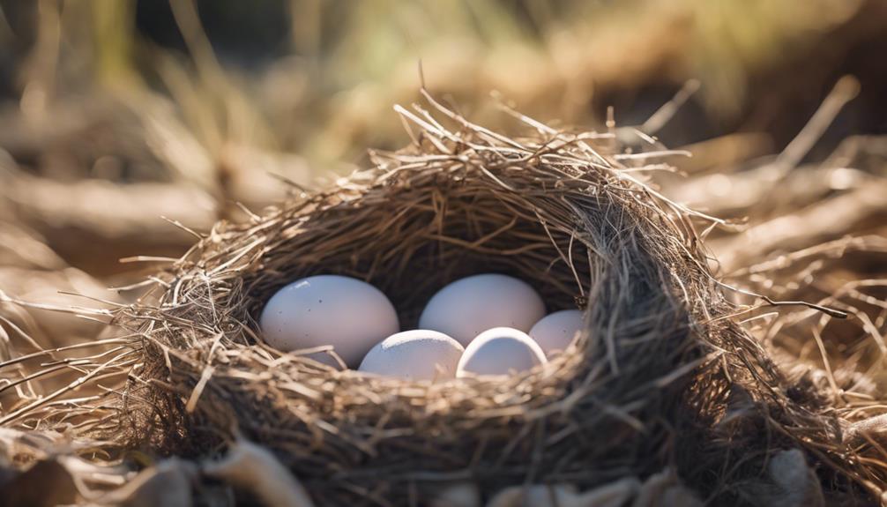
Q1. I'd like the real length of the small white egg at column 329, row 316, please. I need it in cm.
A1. 5.3 centimeters or so.

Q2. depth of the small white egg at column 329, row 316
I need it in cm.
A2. Estimated at 49.3 centimeters.

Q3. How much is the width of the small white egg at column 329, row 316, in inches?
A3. About 1.3 inches, judging by the image.

